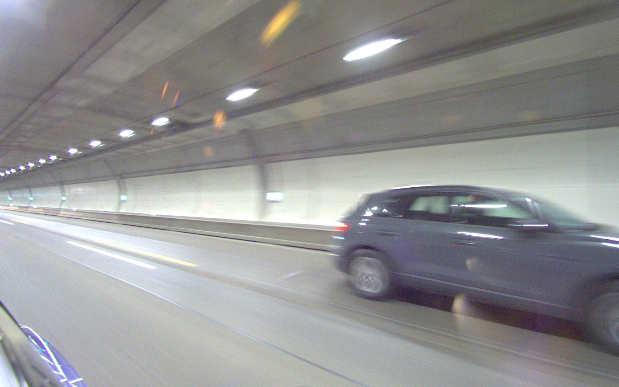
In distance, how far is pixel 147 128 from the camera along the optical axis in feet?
55.1

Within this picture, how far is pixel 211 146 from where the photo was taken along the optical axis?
61.1 ft

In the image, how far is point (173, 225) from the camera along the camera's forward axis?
13.5 m

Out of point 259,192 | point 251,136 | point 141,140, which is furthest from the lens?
point 141,140

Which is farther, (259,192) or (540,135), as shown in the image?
(259,192)

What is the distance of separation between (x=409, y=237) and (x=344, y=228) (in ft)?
3.12

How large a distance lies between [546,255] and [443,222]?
3.69 feet

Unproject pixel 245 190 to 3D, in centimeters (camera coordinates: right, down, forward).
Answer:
(-330, -12, 1801)

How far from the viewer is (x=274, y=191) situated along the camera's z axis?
54.1 feet

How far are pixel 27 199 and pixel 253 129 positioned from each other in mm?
62290

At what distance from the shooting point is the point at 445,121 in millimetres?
10463

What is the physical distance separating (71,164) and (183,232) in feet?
89.8

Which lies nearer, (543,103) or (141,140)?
(543,103)

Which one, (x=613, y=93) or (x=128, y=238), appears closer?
(x=613, y=93)

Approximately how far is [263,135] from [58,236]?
9.37m

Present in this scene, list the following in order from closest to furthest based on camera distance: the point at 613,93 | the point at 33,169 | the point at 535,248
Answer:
the point at 535,248, the point at 613,93, the point at 33,169

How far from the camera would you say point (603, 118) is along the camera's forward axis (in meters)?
8.18

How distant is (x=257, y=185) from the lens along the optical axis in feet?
57.0

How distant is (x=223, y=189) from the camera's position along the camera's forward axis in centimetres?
1947

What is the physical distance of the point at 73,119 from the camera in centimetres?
1580

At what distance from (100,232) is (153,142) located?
24.7ft

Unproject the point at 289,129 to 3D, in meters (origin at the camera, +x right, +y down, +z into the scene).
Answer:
(-0.69, -2.76, 14.49)

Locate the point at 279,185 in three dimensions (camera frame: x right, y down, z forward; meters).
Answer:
(-1.29, -0.36, 16.25)
